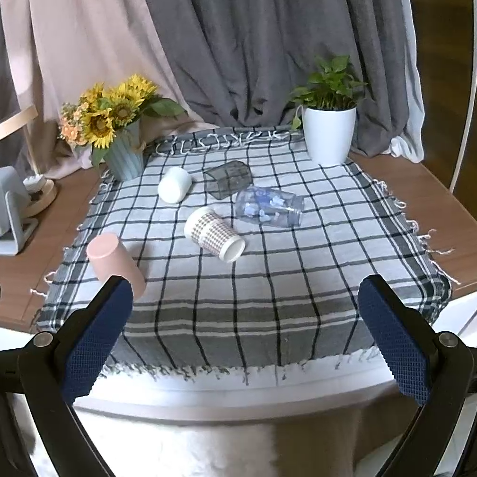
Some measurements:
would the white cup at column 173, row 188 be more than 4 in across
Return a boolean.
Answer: false
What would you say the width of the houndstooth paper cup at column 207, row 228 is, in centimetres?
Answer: Maybe 5.7 cm.
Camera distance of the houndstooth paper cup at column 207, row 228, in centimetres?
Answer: About 49.0 cm.
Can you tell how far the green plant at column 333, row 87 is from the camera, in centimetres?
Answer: 61.4 cm.
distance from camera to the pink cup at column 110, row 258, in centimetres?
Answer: The camera is 38.9 cm from the pink cup at column 110, row 258.
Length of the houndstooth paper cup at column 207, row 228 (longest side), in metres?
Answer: It comes to about 0.110 m.
